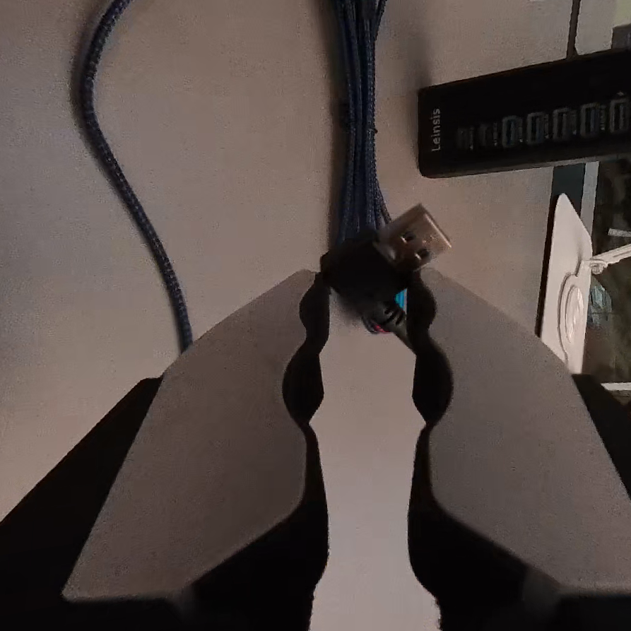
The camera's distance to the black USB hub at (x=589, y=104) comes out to 26.4cm.
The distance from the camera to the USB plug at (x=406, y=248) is 13.4cm.
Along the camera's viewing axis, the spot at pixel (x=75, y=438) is 17.7cm out.
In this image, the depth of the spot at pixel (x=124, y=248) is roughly 18.7cm.
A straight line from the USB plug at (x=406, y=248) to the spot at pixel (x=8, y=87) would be 11.4cm long.
